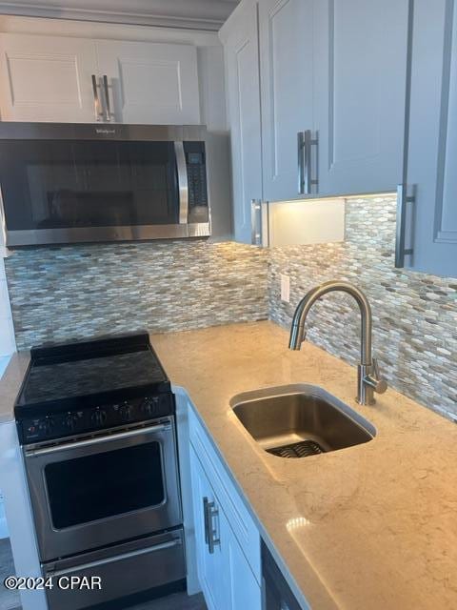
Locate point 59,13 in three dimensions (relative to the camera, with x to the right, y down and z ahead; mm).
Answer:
(-679, -1168, 1685)

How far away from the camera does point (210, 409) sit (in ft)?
4.45

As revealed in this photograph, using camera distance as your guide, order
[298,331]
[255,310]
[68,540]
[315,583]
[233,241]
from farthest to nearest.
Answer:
[255,310], [233,241], [68,540], [298,331], [315,583]

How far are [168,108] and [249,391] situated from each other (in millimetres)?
1219

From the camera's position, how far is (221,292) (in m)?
2.29

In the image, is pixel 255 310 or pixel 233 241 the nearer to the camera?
pixel 233 241

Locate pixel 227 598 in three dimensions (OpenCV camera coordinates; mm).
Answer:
(-4, 909, 1303)

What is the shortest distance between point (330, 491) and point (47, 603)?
4.43ft

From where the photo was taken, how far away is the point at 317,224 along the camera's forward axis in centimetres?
154

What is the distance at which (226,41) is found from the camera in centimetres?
176

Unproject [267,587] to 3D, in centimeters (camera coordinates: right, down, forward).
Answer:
(8, 62, 92)

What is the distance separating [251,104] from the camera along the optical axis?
1.57 metres

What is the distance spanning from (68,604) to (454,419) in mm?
1584

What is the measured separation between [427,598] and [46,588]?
1504 mm

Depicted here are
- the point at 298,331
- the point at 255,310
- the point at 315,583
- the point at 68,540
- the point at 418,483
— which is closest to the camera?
the point at 315,583

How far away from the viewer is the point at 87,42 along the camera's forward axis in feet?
5.36

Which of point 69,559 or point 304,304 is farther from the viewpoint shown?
point 69,559

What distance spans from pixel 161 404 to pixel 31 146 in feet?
3.59

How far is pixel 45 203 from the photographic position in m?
1.63

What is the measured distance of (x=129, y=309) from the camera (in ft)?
7.07

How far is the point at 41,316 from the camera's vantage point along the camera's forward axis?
2027mm

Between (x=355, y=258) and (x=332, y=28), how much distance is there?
29.4 inches

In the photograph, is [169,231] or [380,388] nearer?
[380,388]
